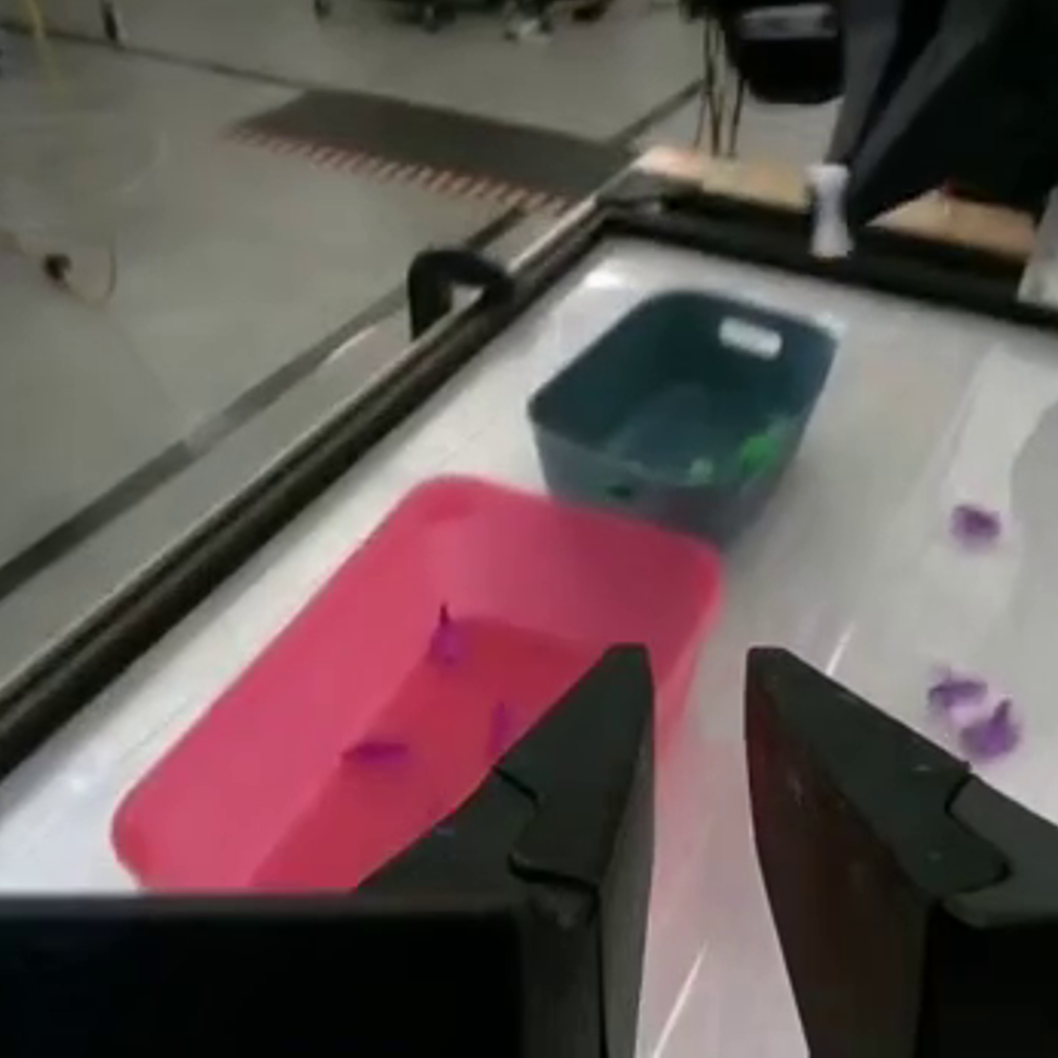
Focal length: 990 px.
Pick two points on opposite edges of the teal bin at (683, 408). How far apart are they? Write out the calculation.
Real size ≈ 11.8 cm
Opposite edges: (556, 370), (800, 441)
Size in pixels = sqrt((800 - 556)^2 + (441 - 370)^2) = 254 px
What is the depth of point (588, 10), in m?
4.12
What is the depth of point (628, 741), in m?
0.08
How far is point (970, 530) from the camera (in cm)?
46.7
